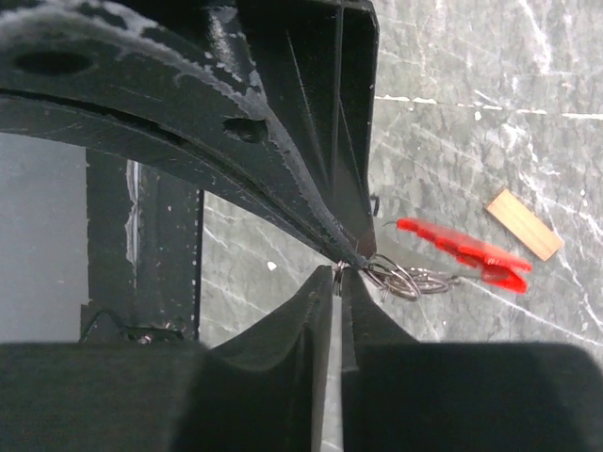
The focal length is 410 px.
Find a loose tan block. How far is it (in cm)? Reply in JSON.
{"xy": [523, 223], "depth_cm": 37.4}
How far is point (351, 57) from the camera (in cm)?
11.9
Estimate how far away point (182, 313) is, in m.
0.425
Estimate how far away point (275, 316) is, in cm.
9.6
